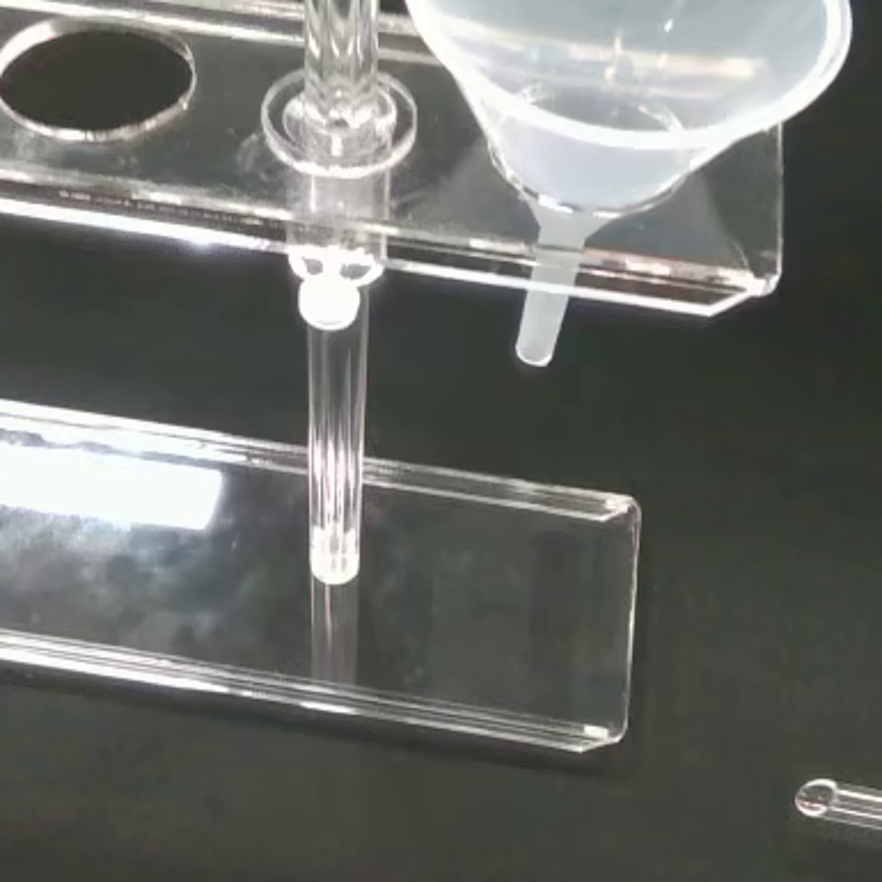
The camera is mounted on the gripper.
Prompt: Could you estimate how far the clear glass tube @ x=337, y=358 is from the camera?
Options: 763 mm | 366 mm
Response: 366 mm

